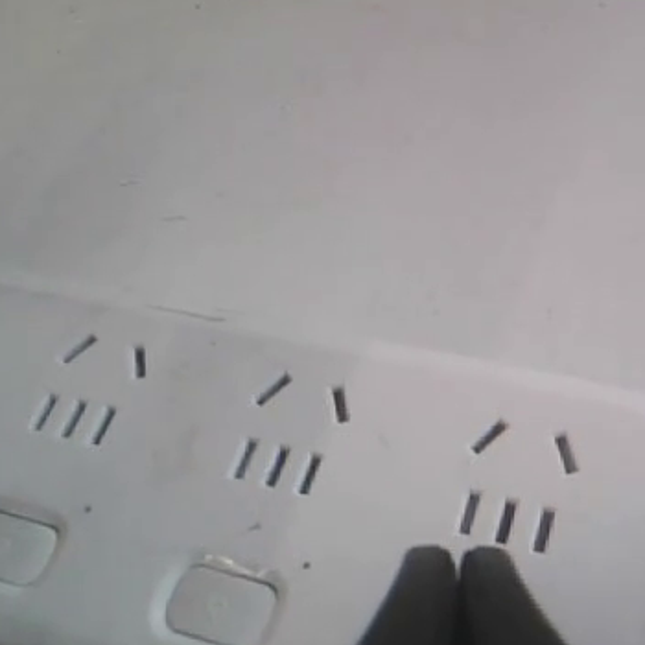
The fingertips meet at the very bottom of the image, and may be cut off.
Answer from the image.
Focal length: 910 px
Horizontally, the power strip near [295, 498] is offset from the gripper to the left.
The axial distance from the jaws to the power strip near [295, 498] is 0.025 m.
